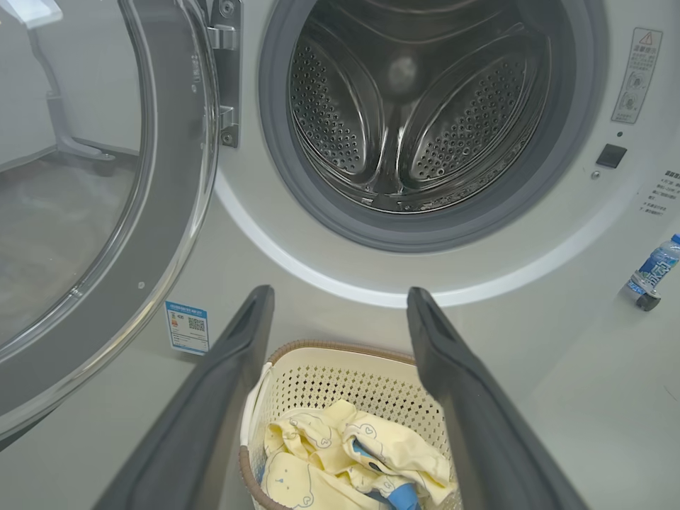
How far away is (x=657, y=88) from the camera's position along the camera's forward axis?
0.993 feet

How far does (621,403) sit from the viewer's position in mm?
707

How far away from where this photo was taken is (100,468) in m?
0.445

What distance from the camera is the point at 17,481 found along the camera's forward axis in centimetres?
41.4

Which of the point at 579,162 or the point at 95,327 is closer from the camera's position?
the point at 95,327

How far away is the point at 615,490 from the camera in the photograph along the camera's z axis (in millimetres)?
554

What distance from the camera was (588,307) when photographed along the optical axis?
433 mm

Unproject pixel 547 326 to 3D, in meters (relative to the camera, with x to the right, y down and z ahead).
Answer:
(0.273, 0.094, 0.460)

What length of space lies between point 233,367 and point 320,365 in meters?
0.460

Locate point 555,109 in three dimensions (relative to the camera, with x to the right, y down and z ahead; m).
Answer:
(0.214, -0.144, 0.337)

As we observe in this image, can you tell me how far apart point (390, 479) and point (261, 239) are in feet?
1.083

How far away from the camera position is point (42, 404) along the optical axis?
168 millimetres

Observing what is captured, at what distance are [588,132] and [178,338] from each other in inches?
24.02

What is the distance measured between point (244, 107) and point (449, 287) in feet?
1.081

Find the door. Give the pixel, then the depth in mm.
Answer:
(169, 213), 257 mm

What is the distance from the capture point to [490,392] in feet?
0.238

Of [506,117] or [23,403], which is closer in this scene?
[23,403]

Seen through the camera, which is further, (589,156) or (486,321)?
(486,321)
